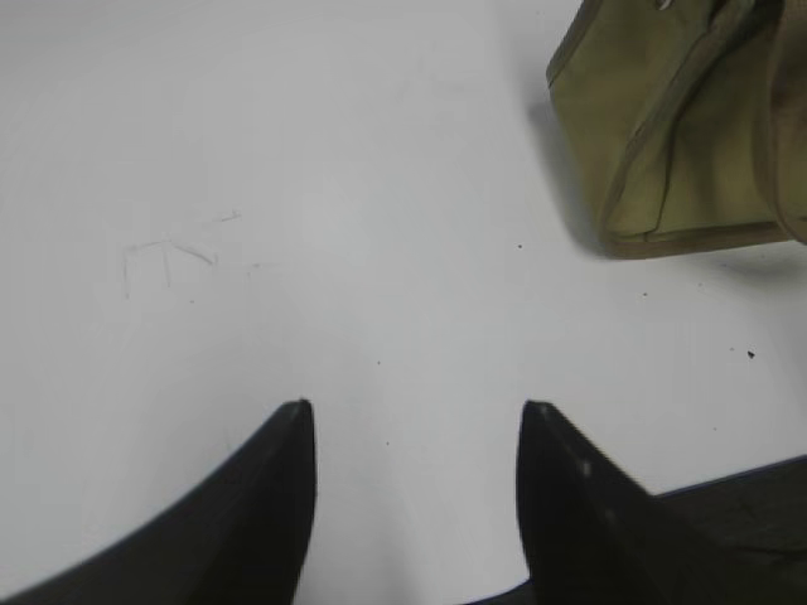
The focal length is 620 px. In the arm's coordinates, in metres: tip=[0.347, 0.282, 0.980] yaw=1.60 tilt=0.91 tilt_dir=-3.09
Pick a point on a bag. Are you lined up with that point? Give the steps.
Bag: pixel (668, 126)
Spot straight below the gripper: (422, 574)
Gap right in the image ~ 0.126 m
Gap up in the image ~ 0.192 m
Image right, in the arm's axes = (cos(yaw), sin(yaw)) = (cos(1.60), sin(1.60)) = (-0.029, 1.000)
Image up, in the arm's axes = (-sin(yaw), cos(yaw)) = (-1.000, -0.029)
Move = gap right * image right + gap up * image up = 0.126 * (-0.029, 1.000) + 0.192 * (-1.000, -0.029) = (-0.196, 0.120) m
Target = tip + move = (0.347, 0.282) + (-0.196, 0.120) = (0.151, 0.402) m
Distance to move = sqrt((-0.196)**2 + 0.120**2) = 0.230 m
Lined up (within 0.02 m)? 0.230 >= 0.02, so no
